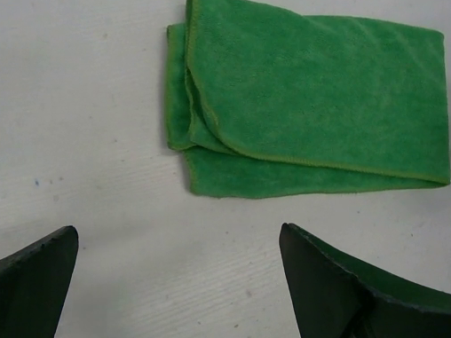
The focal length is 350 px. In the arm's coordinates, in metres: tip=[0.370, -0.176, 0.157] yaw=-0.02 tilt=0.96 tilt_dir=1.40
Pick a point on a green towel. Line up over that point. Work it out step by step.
Green towel: at (288, 103)
Spot straight below the gripper: (151, 219)
Error right in the picture ~ 0.122 m
Error up in the picture ~ 0.104 m
Picture right, in the arm's axes = (cos(yaw), sin(yaw)) = (cos(-0.02), sin(-0.02)) = (1.000, -0.020)
Picture up, in the arm's axes = (-sin(yaw), cos(yaw)) = (0.020, 1.000)
Move = error right * picture right + error up * picture up = 0.122 * (1.000, -0.020) + 0.104 * (0.020, 1.000) = (0.124, 0.102) m
New position = tip + move = (0.370, -0.176) + (0.124, 0.102) = (0.494, -0.074) m
Distance to move = sqrt(0.124**2 + 0.102**2) = 0.161 m
Lined up before moving (within 0.02 m)? 0.161 >= 0.02, so no
